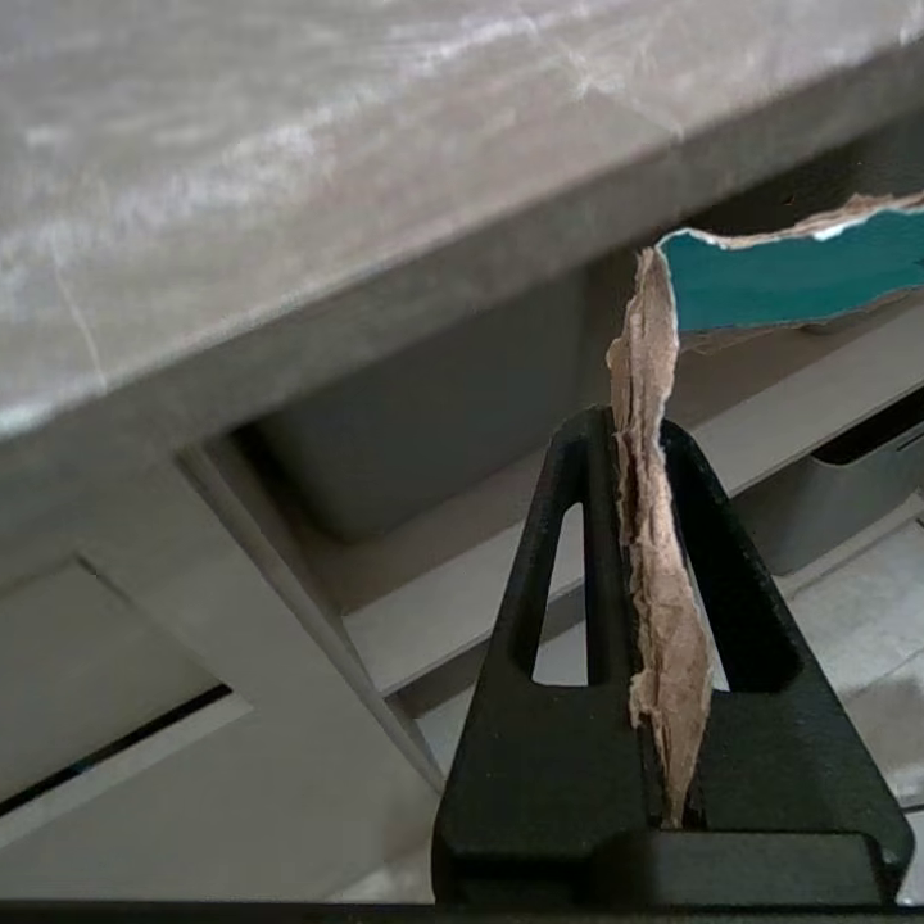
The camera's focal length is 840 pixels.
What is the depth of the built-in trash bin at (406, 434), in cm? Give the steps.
Physical span ~ 23.3 cm
Edge pixels: (297, 487), (583, 349)
Span in the image = sqrt((583 - 297)**2 + (487 - 349)**2) = 318 px
Depth = focal length * physical span / span in the image = 840 * 23.3 / 318 = 61.5 cm
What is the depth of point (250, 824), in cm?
63.2
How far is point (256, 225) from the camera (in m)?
0.265
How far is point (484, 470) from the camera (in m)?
0.692
